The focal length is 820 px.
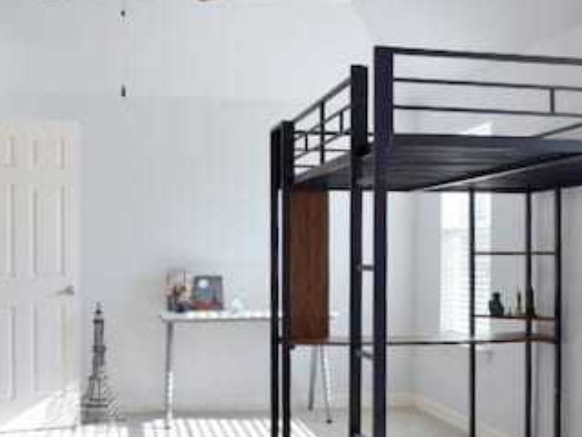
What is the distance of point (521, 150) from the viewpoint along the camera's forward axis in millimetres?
2896

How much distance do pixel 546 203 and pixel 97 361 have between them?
3.39 metres

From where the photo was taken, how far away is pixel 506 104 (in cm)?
536

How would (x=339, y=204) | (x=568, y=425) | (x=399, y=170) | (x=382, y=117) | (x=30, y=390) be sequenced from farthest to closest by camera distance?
(x=339, y=204) > (x=30, y=390) > (x=568, y=425) > (x=399, y=170) > (x=382, y=117)

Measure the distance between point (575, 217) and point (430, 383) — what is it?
237cm

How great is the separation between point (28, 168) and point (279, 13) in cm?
210

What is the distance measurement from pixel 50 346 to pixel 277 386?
6.62 feet

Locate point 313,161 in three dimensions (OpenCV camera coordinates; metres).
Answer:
(0.18, -0.45, 6.51)

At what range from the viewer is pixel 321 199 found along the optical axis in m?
4.56

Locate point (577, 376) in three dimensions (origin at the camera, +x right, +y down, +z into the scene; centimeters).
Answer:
(155, 85, 444)

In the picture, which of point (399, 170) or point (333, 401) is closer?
point (399, 170)

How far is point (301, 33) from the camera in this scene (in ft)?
20.3

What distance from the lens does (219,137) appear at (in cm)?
657

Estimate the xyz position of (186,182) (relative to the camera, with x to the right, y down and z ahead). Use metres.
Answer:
(-0.83, -0.28, 6.51)

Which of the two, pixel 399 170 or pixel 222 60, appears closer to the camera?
pixel 399 170

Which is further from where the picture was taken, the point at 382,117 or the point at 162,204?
the point at 162,204

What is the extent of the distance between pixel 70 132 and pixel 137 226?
0.97m

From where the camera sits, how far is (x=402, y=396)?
6.75 m

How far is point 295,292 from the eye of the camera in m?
4.47

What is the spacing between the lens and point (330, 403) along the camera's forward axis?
21.0 feet

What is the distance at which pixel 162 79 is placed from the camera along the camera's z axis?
639cm

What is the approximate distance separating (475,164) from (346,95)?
3.52 metres

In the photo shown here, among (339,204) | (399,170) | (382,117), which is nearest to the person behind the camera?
(382,117)
